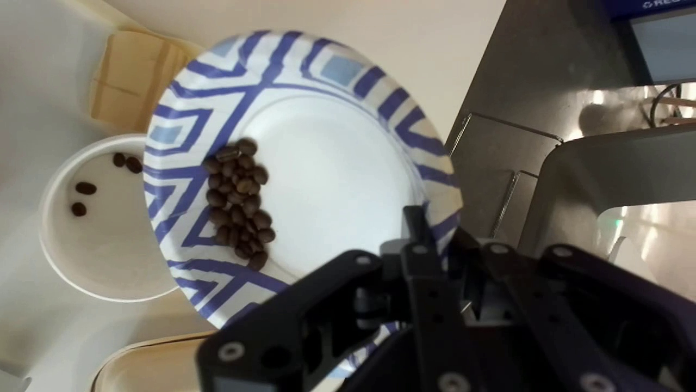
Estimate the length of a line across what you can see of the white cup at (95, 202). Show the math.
True size ≈ 8.1 cm
Edges: (84, 147), (116, 302)
Size in pixels = sqrt((116 - 84)^2 + (302 - 147)^2) = 158 px
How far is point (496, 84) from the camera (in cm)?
178.0
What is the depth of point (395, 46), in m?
0.448
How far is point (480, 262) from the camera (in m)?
0.123
